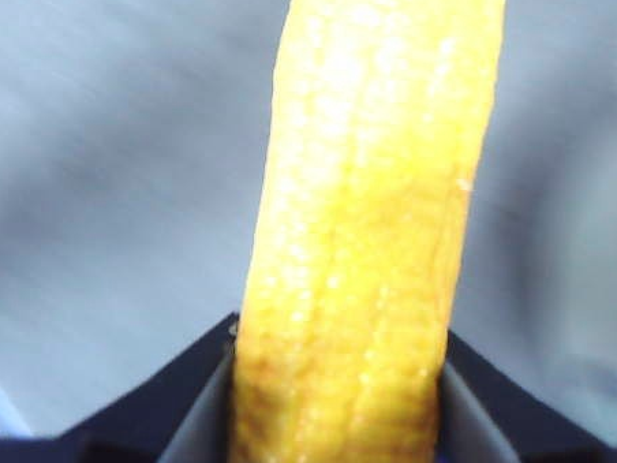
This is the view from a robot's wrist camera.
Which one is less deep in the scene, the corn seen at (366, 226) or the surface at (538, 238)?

the corn seen at (366, 226)

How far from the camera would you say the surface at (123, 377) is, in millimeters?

approx. 314 millimeters

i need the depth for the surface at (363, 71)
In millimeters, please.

approx. 94 millimeters

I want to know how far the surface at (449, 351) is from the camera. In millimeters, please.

approx. 109 millimeters

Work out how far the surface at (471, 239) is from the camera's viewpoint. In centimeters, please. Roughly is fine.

approx. 32 centimeters

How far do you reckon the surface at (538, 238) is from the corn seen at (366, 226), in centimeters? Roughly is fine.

approx. 26 centimeters

